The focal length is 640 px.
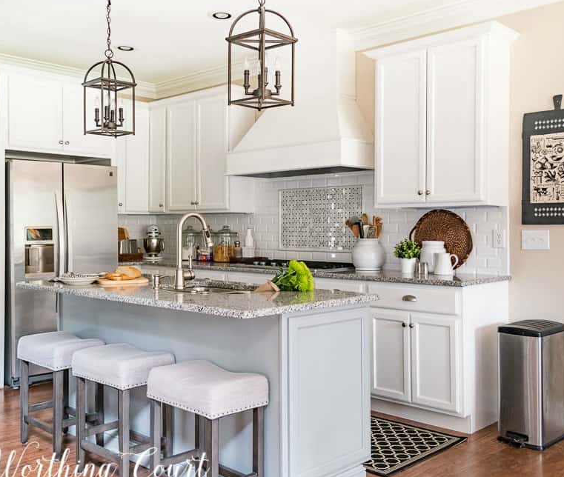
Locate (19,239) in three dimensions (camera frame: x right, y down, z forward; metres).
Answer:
(-2.01, 0.01, 4.91)

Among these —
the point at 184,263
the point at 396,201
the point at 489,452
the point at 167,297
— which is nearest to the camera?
the point at 167,297

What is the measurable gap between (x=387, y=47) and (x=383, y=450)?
8.44 ft

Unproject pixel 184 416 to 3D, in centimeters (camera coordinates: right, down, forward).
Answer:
(-47, 86, 308)

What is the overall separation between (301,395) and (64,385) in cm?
191

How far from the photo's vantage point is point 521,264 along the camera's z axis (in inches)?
159

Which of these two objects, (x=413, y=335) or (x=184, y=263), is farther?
(x=184, y=263)

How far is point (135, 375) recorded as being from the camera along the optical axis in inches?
115

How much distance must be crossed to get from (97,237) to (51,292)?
2.04ft

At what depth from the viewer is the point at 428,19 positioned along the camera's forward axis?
437 cm

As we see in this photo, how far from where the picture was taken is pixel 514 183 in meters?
4.04

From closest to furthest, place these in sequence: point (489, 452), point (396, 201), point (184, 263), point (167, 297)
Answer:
point (167, 297) → point (489, 452) → point (396, 201) → point (184, 263)

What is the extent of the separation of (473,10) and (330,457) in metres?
3.00

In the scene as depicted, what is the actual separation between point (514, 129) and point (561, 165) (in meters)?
0.39

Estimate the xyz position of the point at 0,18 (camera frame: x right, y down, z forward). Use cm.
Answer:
(-199, -156, 451)

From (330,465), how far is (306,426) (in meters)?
0.25

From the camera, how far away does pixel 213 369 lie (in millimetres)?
2758

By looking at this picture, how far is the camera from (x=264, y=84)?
2.58 metres

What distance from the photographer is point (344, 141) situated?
4412 millimetres

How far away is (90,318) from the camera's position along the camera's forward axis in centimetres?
378

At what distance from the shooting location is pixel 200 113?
574cm

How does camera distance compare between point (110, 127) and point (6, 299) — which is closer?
point (110, 127)
